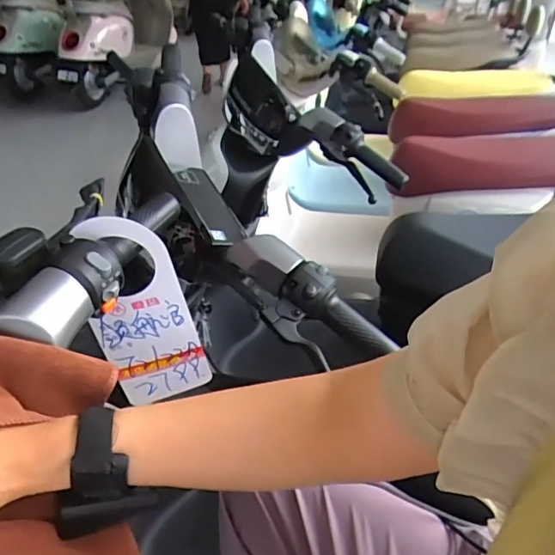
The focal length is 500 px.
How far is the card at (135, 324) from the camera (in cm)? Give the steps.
Opposite edges: (102, 216), (169, 397)
Physical span ~ 20.2 cm
Span in pixels = sqrt((169 - 102)**2 + (397 - 216)**2) = 193 px
Distance = focal length * physical span / span in pixels = 500 * 20.2 / 193 = 52.3 cm
